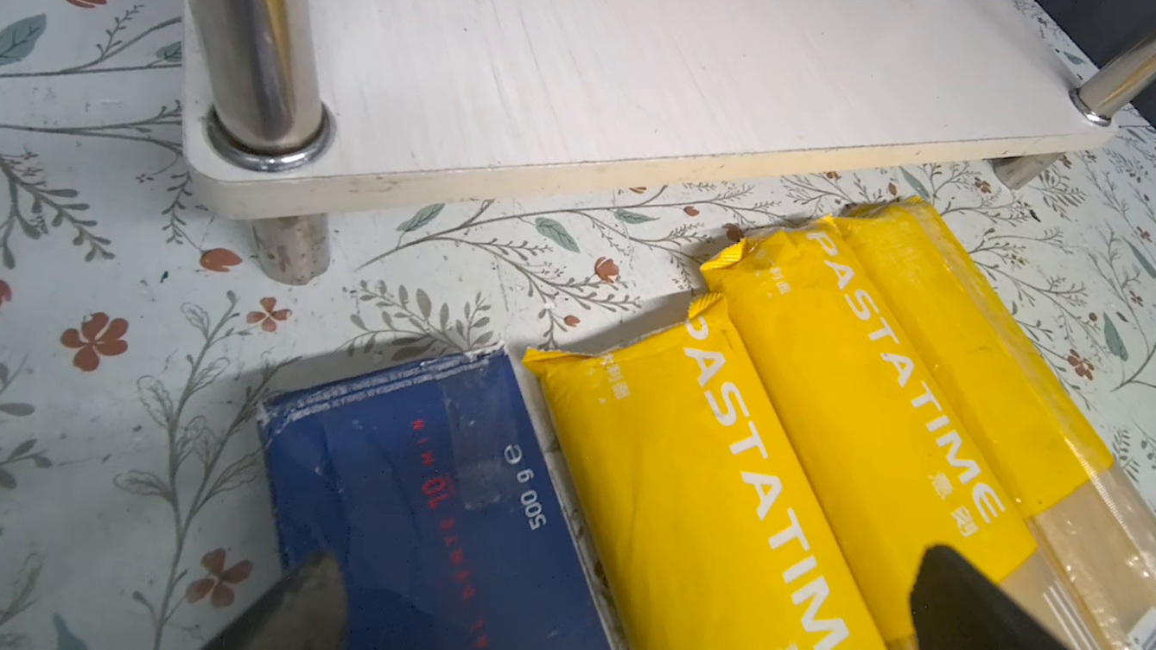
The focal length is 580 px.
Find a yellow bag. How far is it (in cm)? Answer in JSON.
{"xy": [752, 631], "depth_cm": 17.6}
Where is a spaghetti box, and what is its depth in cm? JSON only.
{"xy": [412, 483], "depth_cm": 15.5}
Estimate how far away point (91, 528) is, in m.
0.156
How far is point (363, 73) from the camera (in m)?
0.185
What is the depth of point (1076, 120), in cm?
36.2
